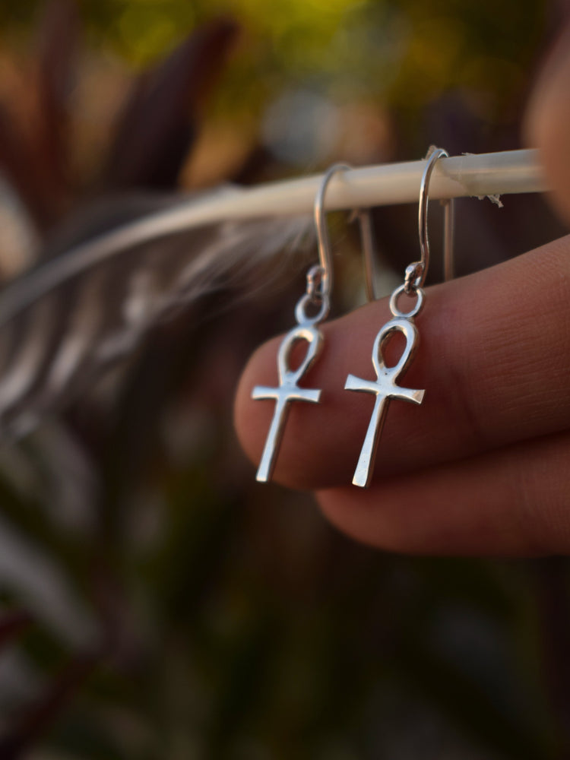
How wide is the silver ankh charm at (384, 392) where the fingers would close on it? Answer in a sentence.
The true width of the silver ankh charm at (384, 392) is 7 millimeters.
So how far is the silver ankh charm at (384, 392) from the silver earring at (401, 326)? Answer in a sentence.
The distance separating the silver ankh charm at (384, 392) and the silver earring at (401, 326) is roughly 6 millimeters.
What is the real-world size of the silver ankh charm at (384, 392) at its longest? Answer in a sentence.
In the real world, the longest dimension of the silver ankh charm at (384, 392) is about 16 millimeters.
